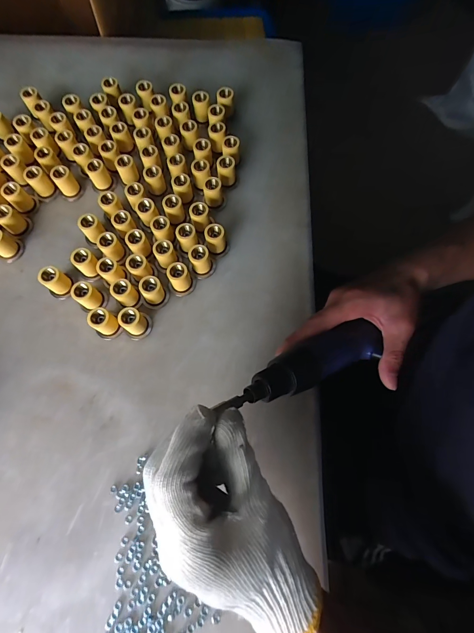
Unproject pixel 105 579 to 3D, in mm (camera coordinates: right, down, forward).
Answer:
(-114, 229, 272)

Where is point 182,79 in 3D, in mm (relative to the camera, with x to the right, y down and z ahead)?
(-82, -358, 472)

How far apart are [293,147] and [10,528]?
535mm

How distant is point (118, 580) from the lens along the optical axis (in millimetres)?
271

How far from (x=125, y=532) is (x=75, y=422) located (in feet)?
0.373

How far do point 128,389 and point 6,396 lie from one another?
12.6cm

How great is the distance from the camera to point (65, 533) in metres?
0.286

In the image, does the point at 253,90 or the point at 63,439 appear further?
the point at 253,90

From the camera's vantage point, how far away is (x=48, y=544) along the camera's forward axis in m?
0.283

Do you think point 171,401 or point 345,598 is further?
point 345,598

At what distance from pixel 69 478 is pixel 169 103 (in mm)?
477

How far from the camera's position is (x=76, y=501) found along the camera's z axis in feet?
0.968

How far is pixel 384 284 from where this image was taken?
0.989ft

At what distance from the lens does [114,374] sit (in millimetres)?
329

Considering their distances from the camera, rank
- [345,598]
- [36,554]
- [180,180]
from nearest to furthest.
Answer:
1. [36,554]
2. [180,180]
3. [345,598]

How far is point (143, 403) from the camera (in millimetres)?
316

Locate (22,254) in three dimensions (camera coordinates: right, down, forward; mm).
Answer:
(-256, -73, 372)

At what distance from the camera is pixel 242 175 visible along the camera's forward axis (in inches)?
15.96

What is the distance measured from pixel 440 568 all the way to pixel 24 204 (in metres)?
0.685

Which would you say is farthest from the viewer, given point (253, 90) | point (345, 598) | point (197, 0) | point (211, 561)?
point (197, 0)

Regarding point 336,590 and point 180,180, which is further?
point 336,590

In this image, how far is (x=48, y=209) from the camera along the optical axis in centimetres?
39.9
